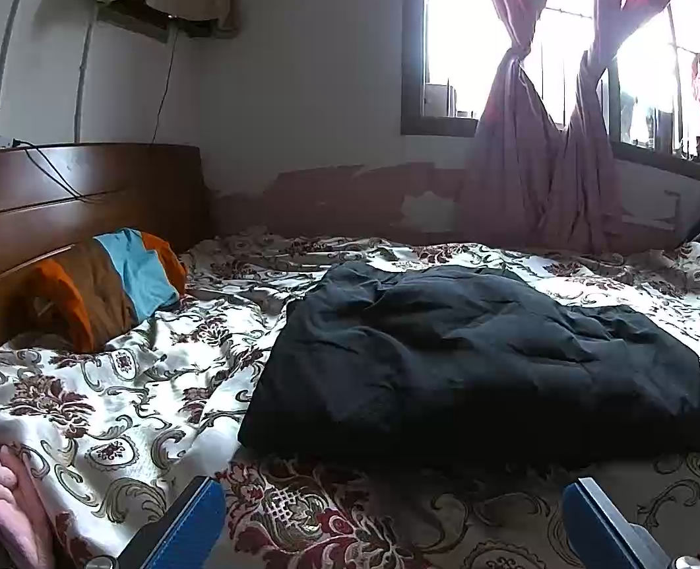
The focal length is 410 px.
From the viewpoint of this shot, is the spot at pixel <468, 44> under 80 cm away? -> no
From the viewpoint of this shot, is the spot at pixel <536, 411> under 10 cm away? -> no
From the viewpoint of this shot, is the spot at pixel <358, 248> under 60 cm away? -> no
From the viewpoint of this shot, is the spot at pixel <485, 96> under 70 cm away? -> no
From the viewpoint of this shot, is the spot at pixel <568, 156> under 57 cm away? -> no
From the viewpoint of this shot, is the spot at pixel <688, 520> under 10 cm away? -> no
